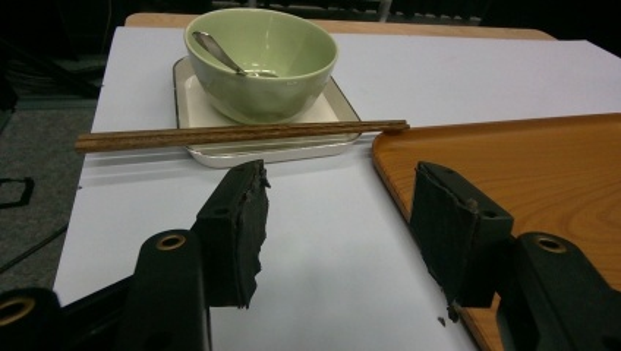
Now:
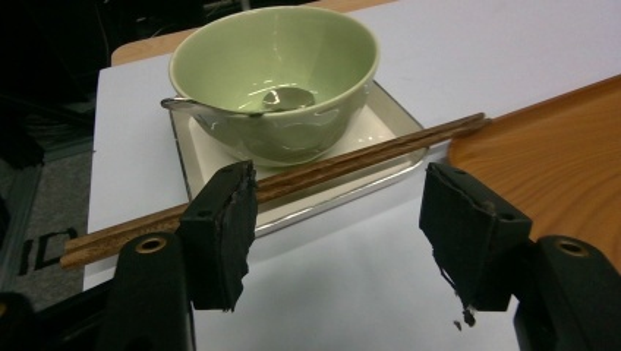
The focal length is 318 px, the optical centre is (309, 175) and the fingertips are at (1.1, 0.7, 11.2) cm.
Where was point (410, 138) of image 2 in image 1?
[348, 124]
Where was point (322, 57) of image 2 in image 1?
[300, 57]
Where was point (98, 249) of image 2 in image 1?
[104, 142]
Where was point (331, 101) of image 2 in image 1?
[297, 78]
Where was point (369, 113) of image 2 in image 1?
[324, 100]
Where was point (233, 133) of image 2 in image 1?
[222, 88]
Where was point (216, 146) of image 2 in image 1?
[204, 102]
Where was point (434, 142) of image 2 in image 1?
[364, 130]
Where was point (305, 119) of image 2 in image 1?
[276, 88]
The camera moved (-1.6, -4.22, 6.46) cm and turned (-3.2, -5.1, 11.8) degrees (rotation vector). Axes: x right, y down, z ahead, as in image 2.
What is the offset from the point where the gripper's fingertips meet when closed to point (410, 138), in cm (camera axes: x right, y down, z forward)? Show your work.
In image 1: (348, 124)
Lens distortion: small
Without the rotation = (348, 124) rotated by (3.2, 5.1, -11.8) degrees = (364, 95)
Parallax in x = 364 - 410 = -46 px
Pixels from centre = 364 - 309 = 55 px
Depth = (focal length · move right - pixels from centre · move ahead) / parallax = (318 · (-1.6) - 55 · 6.46) / (-46) = (-508.8 - 355.3) / (-46) = -864.1 / (-46) = 18.8 cm
Right of the camera = (x - centre x) · depth / focal length = (410 - 309) · 18.8 / 318 = 6.0 cm
Down from the camera = (y - centre y) · depth / focal length = (138 - 175) · 18.8 / 318 = -2.2 cm
From the fingertips = (right, down, depth) - fingertips = (6.0, -2.2, 18.8) - (1.1, 0.7, 11.2) = (4.9, -2.9, 7.6) cm
Between the fingers? no
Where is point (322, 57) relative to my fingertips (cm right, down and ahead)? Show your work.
In image 1: (300, 57)
Lens distortion: small
Without the rotation = (300, 57) rotated by (3.2, 5.1, -11.8) degrees = (302, 38)
Parallax in x = 302 - 322 = -20 px
Pixels from centre = 302 - 309 = -7 px
Depth = (focal length · move right - pixels from centre · move ahead) / parallax = (318 · (-1.6) - (-7) · 6.46) / (-20) = (-508.8 - (-45.22)) / (-20) = -463.58 / (-20) = 23.2 cm
Right of the camera = (x - centre x) · depth / focal length = (322 - 309) · 23.2 / 318 = 0.9 cm
Down from the camera = (y - centre y) · depth / focal length = (57 - 175) · 23.2 / 318 = -8.6 cm
From the fingertips = (right, down, depth) - fingertips = (0.9, -8.6, 23.2) - (1.1, 0.7, 11.2) = (-0.2, -9.3, 12.0) cm
Between the fingers? no
